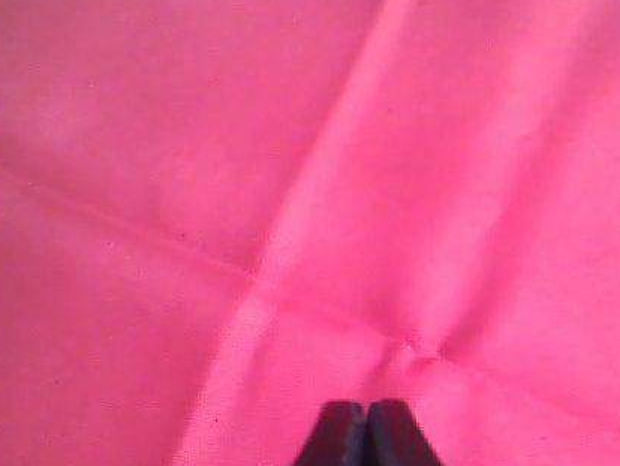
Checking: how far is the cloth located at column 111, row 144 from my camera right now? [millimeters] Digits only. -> 243
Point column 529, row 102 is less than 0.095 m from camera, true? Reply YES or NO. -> NO
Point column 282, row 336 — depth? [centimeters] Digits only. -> 22.6
